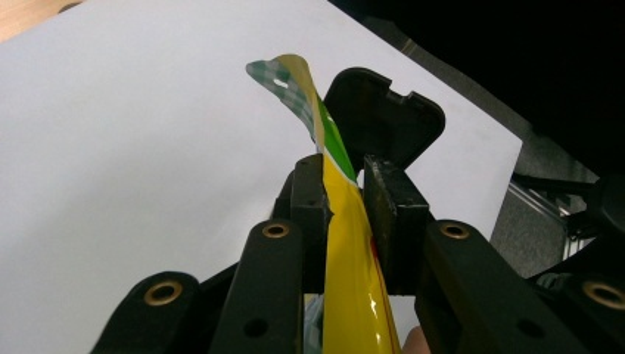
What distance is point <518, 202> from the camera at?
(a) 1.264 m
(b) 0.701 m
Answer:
a
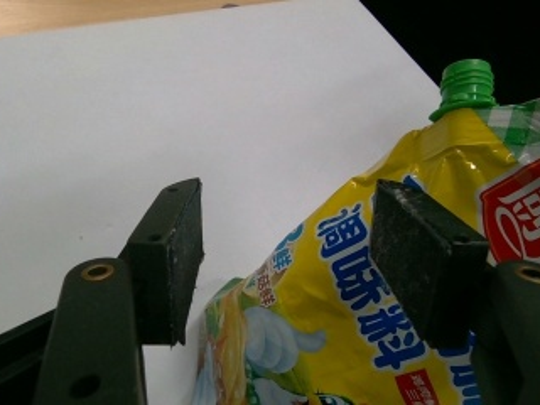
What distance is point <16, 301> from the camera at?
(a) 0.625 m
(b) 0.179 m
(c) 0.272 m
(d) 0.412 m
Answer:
b
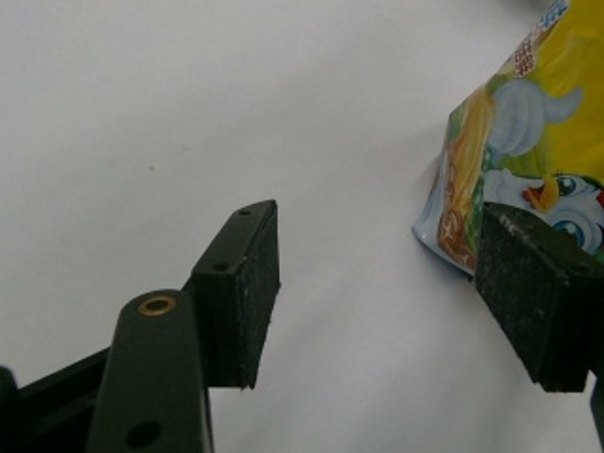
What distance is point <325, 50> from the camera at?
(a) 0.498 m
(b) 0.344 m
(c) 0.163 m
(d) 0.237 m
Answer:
d
